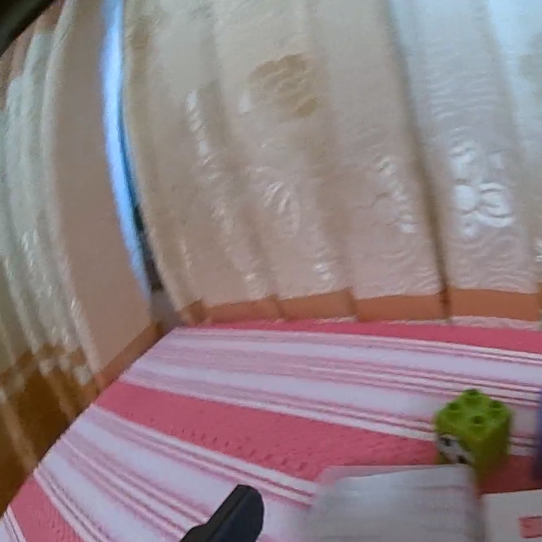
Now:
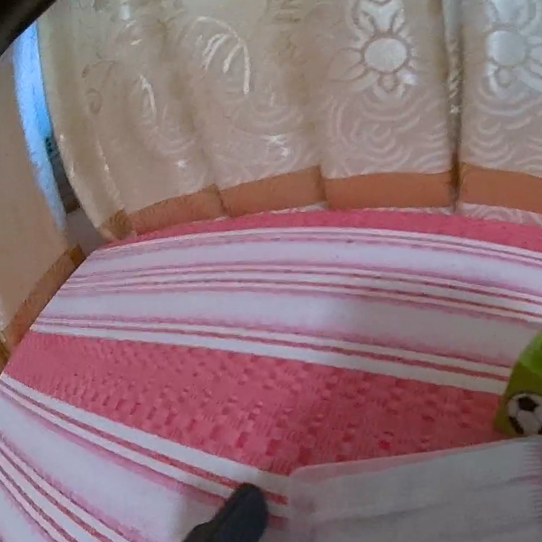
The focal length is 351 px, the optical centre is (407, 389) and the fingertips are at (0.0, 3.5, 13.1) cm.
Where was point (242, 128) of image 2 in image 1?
[295, 256]
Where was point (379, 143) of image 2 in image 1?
[388, 275]
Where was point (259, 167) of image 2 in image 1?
[307, 286]
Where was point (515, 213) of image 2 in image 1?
[491, 320]
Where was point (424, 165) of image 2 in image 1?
[421, 289]
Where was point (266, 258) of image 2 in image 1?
[310, 354]
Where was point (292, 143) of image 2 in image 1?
[330, 270]
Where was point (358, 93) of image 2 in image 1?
[370, 239]
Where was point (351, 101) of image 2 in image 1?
[366, 245]
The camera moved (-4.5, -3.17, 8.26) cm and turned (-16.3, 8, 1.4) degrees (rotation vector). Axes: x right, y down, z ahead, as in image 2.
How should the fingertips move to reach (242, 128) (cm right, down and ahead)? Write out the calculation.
In image 1: (295, 256)
Lens distortion: too large to triangulate
Depth by eye: about 18.2 cm
Right of the camera: about -12.0 cm
Down from the camera: about -19.0 cm
Offset = (right, down, depth) - fingertips = (-12.0, -19.0, 18.2) - (0.0, 3.5, 13.1) = (-12.0, -22.5, 5.1) cm
Is that point where the fingertips would close? no
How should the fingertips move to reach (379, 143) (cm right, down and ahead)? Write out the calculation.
In image 1: (388, 275)
Lens distortion: too large to triangulate
Depth by eye: about 18.9 cm
Right of the camera: about -1.9 cm
Down from the camera: about -16.1 cm
Offset = (right, down, depth) - fingertips = (-1.9, -16.1, 18.9) - (0.0, 3.5, 13.1) = (-1.9, -19.6, 5.8) cm
Is that point where the fingertips would close? no
